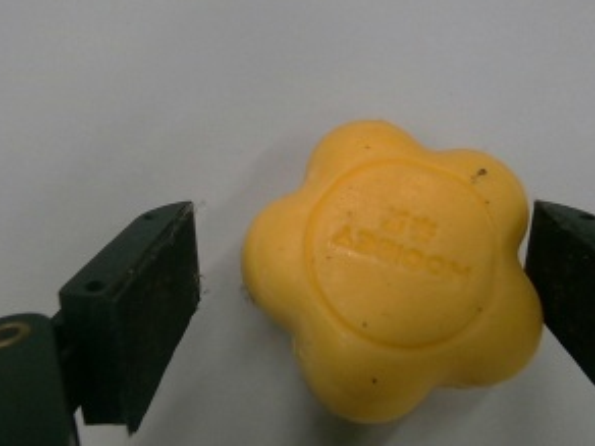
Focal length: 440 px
What width must the gripper clear to close on the yellow flower-shaped soap bar at 382,265? I need it in centimetres. Number only. Answer: 5.6
Please report the distance between the lens and the yellow flower-shaped soap bar at 382,265. I need it in centimetres. Number only. Answer: 8.5
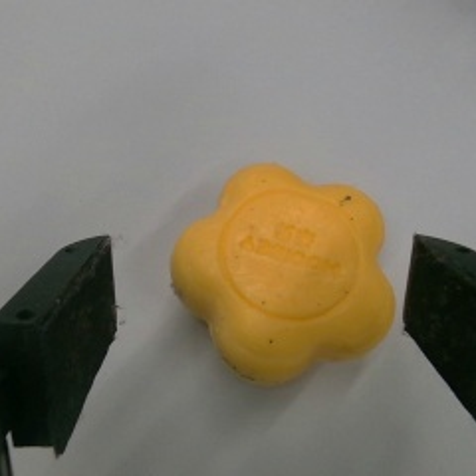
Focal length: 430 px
Please report the distance between the lens and the yellow flower-shaped soap bar at 280,280. I need it in centimetres. Number only. Answer: 11.2
